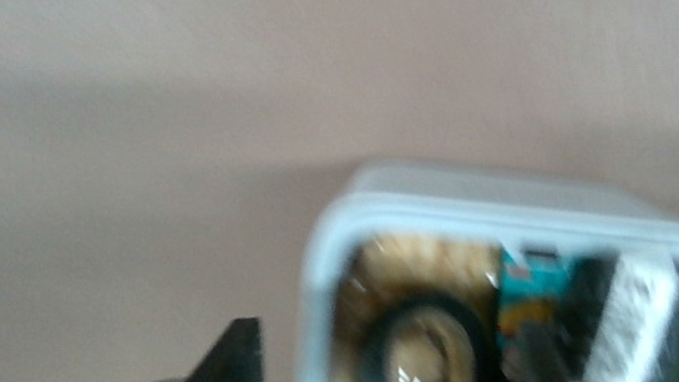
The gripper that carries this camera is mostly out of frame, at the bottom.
[request] How far must the end effector move forward until its tips are level with the dark tape roll at pixel (424, 363), in inches?
[reply] 1.2 inches
[request] Is the dark tape roll at pixel (424, 363) leftward or rightward of the gripper?
[reply] right
